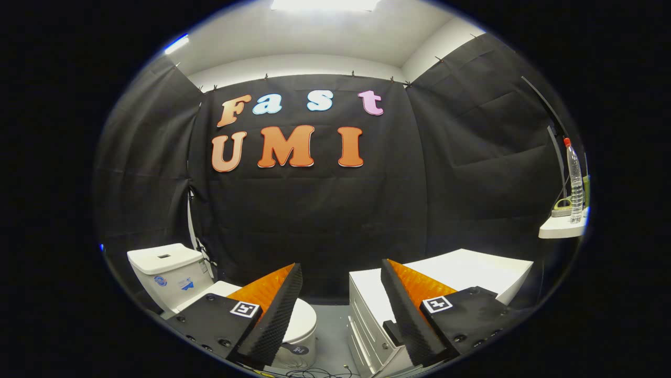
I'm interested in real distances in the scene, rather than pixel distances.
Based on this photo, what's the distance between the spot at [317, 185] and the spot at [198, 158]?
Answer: 118 cm
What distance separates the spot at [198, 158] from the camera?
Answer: I'd estimate 110 cm.
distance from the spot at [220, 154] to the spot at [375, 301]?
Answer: Looks like 151 cm.
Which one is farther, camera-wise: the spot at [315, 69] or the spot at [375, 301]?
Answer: Farther: the spot at [315, 69]
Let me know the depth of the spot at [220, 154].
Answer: That's 112 cm.
